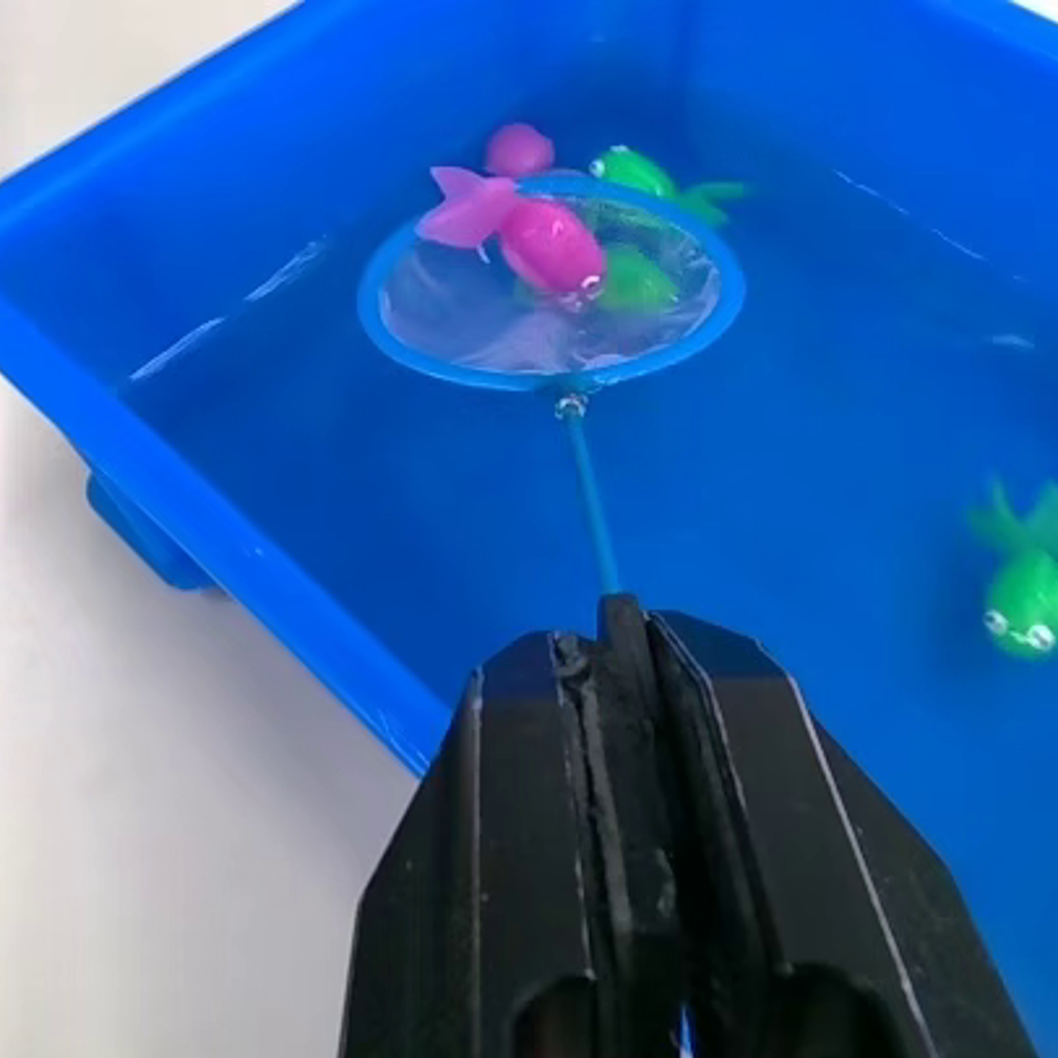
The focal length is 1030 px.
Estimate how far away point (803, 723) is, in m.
0.071
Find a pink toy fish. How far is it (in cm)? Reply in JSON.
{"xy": [548, 246], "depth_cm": 19.9}
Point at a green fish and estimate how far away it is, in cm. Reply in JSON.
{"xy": [1035, 598], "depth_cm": 18.9}
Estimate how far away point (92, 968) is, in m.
0.200
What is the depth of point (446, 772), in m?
0.068
